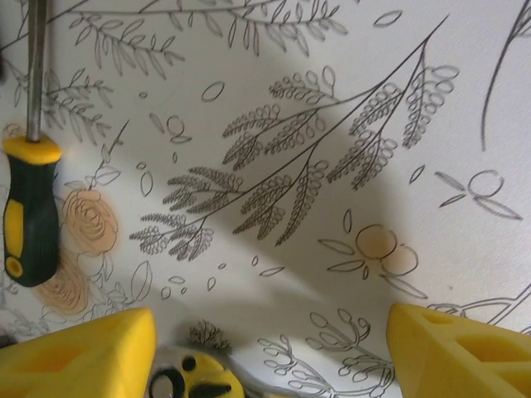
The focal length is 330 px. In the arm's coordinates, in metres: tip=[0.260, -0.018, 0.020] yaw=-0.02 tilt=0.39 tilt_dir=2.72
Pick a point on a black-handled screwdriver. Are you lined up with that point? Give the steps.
Black-handled screwdriver: at (29, 207)
Where the gripper would land: (284, 300)
Gap right in the image ≈ -0.092 m
Gap up in the image ≈ 0.026 m
Image right, in the arm's axes = (cos(yaw), sin(yaw)) = (cos(-0.02), sin(-0.02)) = (1.000, -0.020)
Image up, in the arm's axes = (-sin(yaw), cos(yaw)) = (0.020, 1.000)
Move = gap right × image right + gap up × image up = -0.092 × (1.000, -0.020) + 0.026 × (0.020, 1.000) = (-0.091, 0.028) m
New position = tip + move = (0.260, -0.018) + (-0.091, 0.028) = (0.169, 0.010) m
Length of the move = √((-0.091)² + 0.028²) = 0.095 m
Lined up (within 0.02 m)? 0.095 ≥ 0.02, so no
